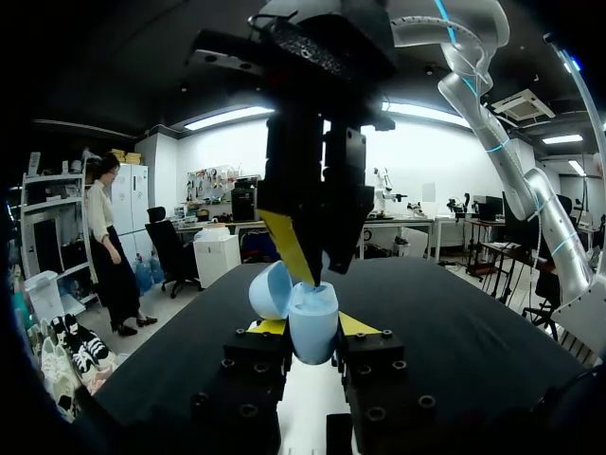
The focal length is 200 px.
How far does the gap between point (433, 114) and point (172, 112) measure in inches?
177.72

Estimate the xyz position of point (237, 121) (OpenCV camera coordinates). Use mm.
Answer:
(-1416, -2078, 2911)

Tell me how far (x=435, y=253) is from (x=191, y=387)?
3.424m

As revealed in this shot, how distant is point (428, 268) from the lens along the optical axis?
55.1cm

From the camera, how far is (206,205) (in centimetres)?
309.8

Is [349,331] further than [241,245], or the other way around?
[241,245]

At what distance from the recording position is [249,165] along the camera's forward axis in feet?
9.848

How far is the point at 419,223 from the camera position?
2177mm

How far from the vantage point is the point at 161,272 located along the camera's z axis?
2.282 meters

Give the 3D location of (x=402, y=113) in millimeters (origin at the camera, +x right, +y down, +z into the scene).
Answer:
(1513, -2209, 2779)

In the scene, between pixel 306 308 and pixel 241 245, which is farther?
pixel 241 245

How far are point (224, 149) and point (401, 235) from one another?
3332mm

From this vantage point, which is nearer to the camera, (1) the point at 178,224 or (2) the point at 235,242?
(2) the point at 235,242

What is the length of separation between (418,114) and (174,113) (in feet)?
13.894

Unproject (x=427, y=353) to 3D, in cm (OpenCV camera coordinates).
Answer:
(15.7, 16.2, 21.8)

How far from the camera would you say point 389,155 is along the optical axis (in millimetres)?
2892

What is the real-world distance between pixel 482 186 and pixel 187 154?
5.787 metres

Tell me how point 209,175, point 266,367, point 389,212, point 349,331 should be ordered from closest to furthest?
1. point 266,367
2. point 349,331
3. point 389,212
4. point 209,175

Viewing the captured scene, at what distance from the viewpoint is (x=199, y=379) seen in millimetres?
177

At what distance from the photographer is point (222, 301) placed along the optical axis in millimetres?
404

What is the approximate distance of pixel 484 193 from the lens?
9.308 ft

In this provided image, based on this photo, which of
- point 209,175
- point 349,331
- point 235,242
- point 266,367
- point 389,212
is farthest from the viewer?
point 209,175

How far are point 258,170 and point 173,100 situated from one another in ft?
7.518
